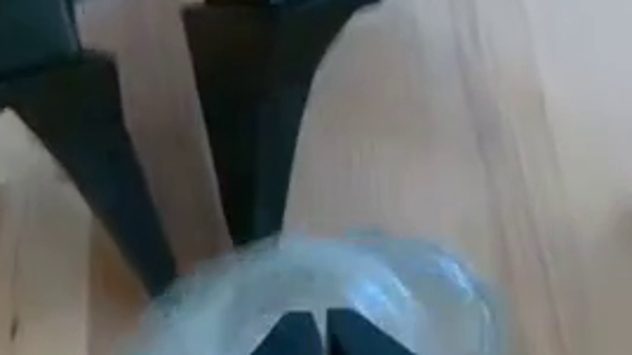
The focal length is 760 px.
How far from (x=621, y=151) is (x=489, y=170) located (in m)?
0.039

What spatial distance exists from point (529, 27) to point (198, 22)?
0.107 metres

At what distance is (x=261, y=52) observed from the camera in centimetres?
16.8

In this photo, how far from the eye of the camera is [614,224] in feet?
0.716

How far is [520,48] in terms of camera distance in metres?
0.240

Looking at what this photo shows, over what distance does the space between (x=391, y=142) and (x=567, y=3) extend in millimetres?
76

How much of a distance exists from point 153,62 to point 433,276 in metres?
0.102

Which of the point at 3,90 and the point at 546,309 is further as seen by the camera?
the point at 546,309

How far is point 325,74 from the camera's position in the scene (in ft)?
0.755

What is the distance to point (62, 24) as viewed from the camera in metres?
0.144

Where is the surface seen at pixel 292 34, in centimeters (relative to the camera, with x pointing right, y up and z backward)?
(-0.5, 3.1, -16.7)

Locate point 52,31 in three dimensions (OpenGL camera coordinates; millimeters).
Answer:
(-51, 28, -144)

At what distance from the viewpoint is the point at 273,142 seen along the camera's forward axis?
17.9 cm

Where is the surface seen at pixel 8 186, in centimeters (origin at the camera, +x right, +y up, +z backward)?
(-8.6, -0.3, -20.6)

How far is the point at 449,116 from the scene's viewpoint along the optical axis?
22.8 centimetres

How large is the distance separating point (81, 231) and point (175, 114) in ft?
0.143

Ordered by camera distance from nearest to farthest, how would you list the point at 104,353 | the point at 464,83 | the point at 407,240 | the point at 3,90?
1. the point at 3,90
2. the point at 104,353
3. the point at 407,240
4. the point at 464,83

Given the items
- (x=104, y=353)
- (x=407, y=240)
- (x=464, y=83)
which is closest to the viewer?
(x=104, y=353)

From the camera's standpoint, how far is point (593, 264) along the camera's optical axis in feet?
0.697

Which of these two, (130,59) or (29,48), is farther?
(130,59)

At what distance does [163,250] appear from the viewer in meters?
0.176

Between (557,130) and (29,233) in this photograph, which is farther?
(557,130)
